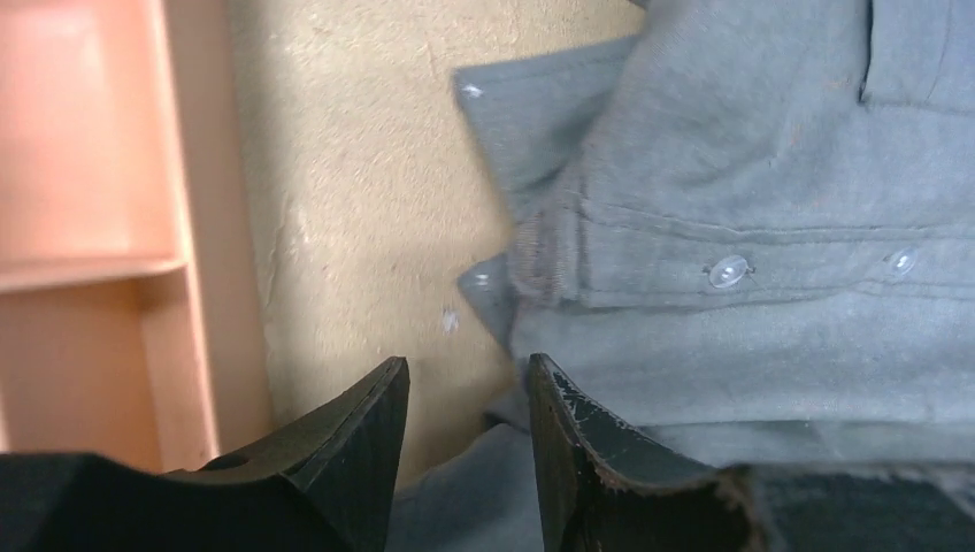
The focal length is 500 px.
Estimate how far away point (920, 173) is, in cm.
15.2
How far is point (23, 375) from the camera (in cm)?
9.8
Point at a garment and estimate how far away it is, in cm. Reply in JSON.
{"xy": [729, 155], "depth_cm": 13.8}
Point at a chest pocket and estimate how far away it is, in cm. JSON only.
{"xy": [922, 35], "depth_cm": 14.6}
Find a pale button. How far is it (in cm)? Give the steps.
Position in the image: (729, 270)
Edge pixels: (714, 286), (742, 257)
Apparent size = √((742 - 714)² + (286 - 257)²) = 40 px
True size ≈ 1.2 cm
Depth = focal length · true size / apparent size = 500 · 1.2 / 40 = 15.0 cm
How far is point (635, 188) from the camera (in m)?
0.133
